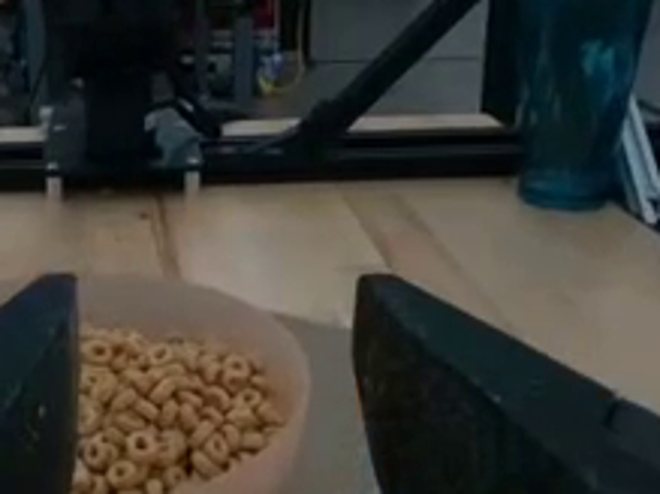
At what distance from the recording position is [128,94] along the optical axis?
74.6 cm

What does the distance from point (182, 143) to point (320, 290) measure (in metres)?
0.241

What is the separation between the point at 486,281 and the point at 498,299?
2.5 centimetres

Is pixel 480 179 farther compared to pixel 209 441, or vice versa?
pixel 480 179

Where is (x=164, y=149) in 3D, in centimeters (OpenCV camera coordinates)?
(-13.5, -7.9, 78.1)

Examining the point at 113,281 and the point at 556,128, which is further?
the point at 556,128

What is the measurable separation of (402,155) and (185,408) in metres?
0.474

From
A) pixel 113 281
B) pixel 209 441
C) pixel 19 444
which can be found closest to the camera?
pixel 19 444

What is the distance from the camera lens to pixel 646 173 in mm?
771

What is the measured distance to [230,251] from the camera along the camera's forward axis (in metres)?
0.664

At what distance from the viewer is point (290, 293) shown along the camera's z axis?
60.8 cm

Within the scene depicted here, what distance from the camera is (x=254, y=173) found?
0.797 meters

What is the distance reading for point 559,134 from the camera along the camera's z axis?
76.2 centimetres

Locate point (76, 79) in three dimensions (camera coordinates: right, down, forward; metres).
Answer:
(-0.198, -0.131, 0.740)

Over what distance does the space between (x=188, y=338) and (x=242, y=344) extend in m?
0.029

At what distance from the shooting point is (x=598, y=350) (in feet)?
1.843

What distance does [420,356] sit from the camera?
0.091 meters

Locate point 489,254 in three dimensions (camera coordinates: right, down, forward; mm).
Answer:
(102, 3, 681)

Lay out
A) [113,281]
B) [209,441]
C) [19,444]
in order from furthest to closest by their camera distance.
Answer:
[113,281] > [209,441] > [19,444]

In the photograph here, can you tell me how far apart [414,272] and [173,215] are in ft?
0.612

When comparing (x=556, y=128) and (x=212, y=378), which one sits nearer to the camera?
(x=212, y=378)

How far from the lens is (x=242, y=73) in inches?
139.22

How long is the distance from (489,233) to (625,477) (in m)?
0.654
